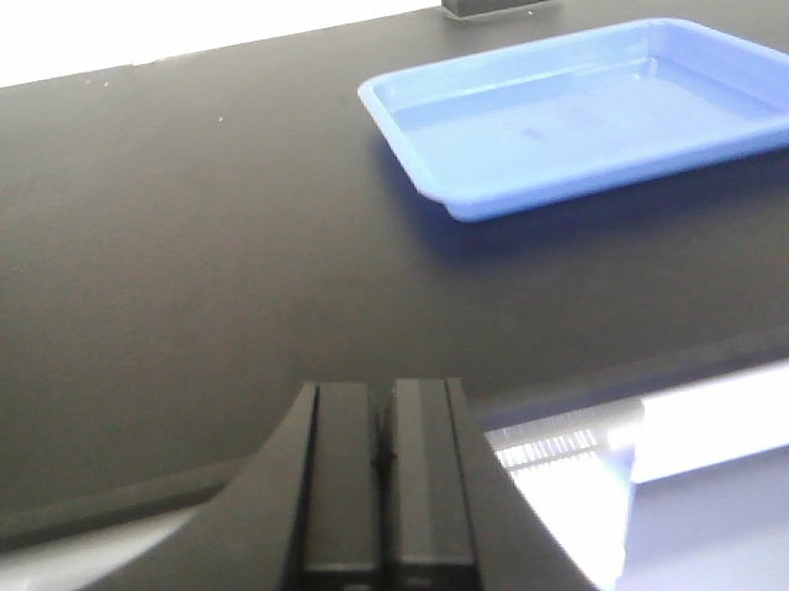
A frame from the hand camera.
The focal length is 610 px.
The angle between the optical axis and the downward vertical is 51 degrees.
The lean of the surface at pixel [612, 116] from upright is 89 degrees.
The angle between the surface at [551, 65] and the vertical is 19 degrees.
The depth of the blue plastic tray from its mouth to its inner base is 3.3 centimetres.
